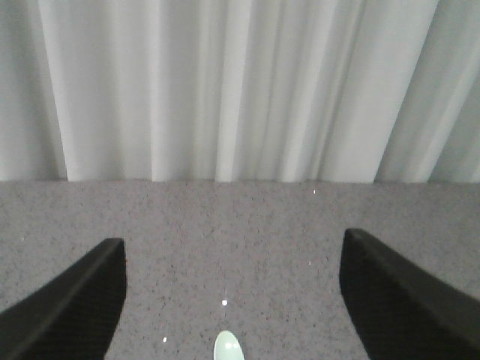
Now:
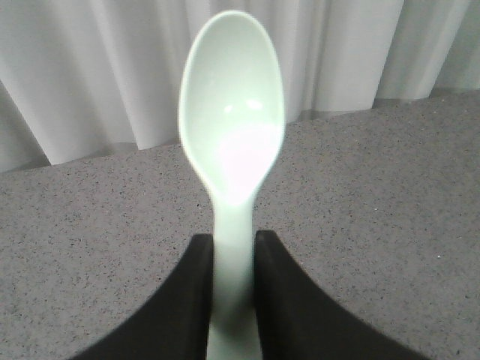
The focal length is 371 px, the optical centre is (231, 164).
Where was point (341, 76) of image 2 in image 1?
[346, 147]
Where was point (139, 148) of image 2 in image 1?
[154, 179]
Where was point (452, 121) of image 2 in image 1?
[446, 203]
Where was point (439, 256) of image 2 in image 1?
hidden
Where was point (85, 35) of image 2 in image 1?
[133, 69]
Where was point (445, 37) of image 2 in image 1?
[441, 125]
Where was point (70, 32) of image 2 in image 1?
[121, 65]
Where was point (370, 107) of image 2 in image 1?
[371, 181]
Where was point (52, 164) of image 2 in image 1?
[70, 180]
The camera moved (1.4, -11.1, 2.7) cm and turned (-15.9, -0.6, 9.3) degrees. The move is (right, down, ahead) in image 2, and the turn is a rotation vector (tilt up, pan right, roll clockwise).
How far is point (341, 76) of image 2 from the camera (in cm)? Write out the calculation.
In image 1: (346, 147)
Lens distortion: small
Without the rotation = (346, 147) rotated by (15.9, 0.6, -9.3) degrees = (344, 19)
Shift in y = 19 - 76 = -57 px
Pixels from centre = 19 - 164 = -145 px
Depth = (focal length × move down - pixels from centre × move ahead) / shift = (371 × (-11.1) - (-145) × 2.7) / (-57) = (-4118.1 - (-391.5)) / (-57) = -3726.6 / (-57) = 65.4 cm
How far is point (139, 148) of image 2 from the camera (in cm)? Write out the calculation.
In image 1: (154, 179)
Lens distortion: small
Without the rotation = (154, 179) rotated by (15.9, 0.6, -9.3) degrees = (151, 87)
Shift in y = 87 - 148 = -61 px
Pixels from centre = 87 - 164 = -77 px
Depth = (focal length × move down - pixels from centre × move ahead) / shift = (371 × (-11.1) - (-77) × 2.7) / (-61) = (-4118.1 - (-207.9)) / (-61) = -3910.2 / (-61) = 64.1 cm
